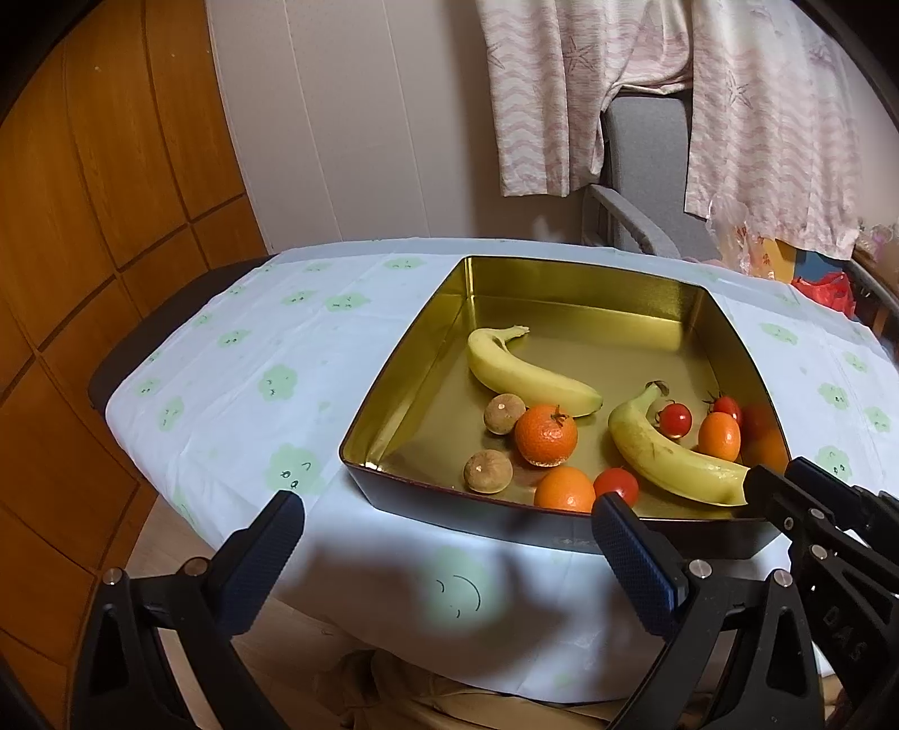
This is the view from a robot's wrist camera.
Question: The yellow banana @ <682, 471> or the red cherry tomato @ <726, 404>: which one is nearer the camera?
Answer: yellow banana

